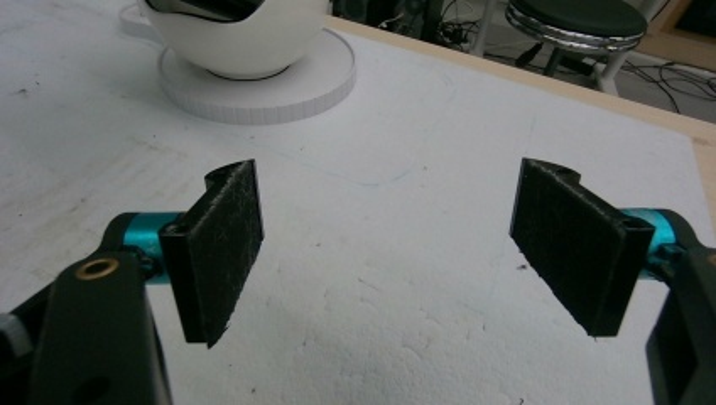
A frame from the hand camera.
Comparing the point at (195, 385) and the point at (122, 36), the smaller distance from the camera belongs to the point at (195, 385).
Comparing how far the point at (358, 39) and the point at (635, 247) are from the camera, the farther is the point at (358, 39).
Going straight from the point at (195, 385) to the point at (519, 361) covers 14 centimetres.
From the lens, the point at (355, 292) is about 19 centimetres away.
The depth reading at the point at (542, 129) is 29 centimetres.
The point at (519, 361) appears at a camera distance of 17 centimetres.
